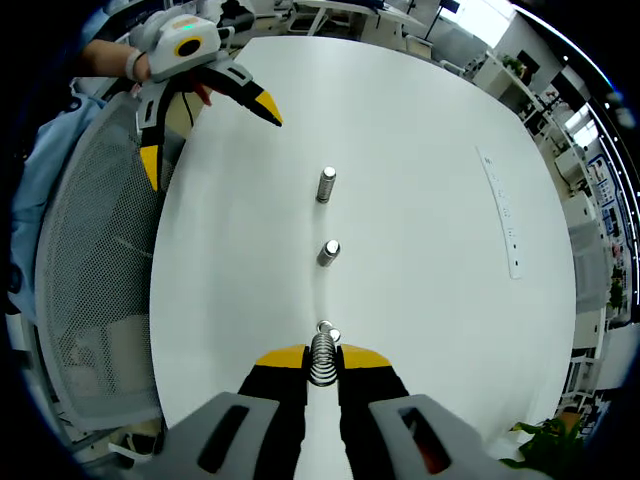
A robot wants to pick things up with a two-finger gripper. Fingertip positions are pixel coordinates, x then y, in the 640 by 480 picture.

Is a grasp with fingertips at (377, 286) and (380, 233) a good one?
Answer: No

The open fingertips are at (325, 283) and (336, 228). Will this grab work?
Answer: Yes

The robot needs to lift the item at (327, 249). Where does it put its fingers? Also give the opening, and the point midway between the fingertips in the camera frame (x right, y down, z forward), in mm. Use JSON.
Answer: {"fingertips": [[312, 245], [343, 264]], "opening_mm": 37, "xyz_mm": [4, 8, 213]}

